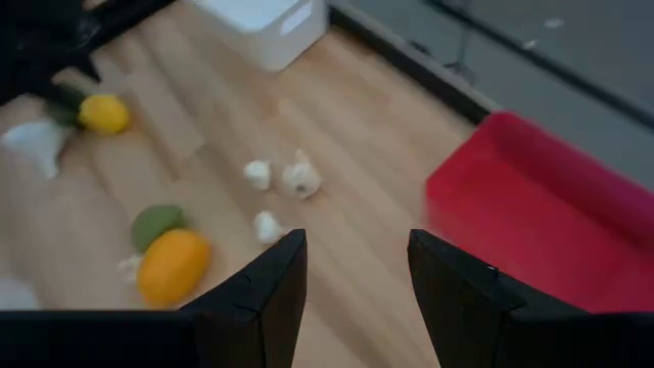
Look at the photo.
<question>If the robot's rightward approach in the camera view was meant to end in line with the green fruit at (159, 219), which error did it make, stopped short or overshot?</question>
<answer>overshot</answer>
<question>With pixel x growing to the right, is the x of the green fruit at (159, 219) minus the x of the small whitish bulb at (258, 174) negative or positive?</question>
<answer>negative</answer>
